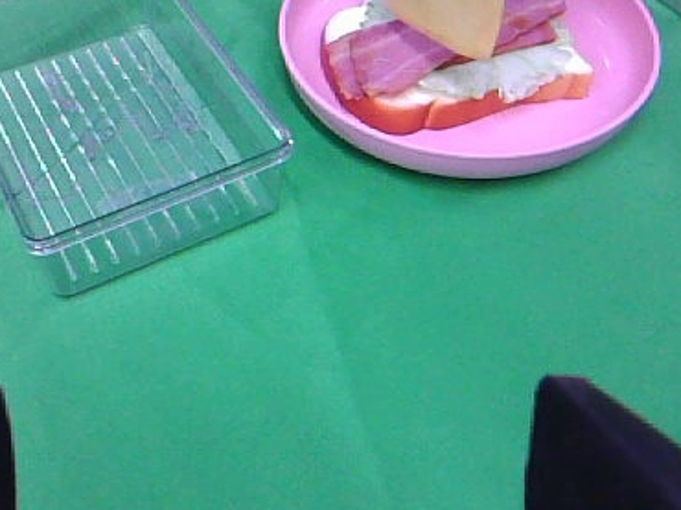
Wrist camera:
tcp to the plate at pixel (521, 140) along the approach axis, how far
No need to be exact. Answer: 37 centimetres
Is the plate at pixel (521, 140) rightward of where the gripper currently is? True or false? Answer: true
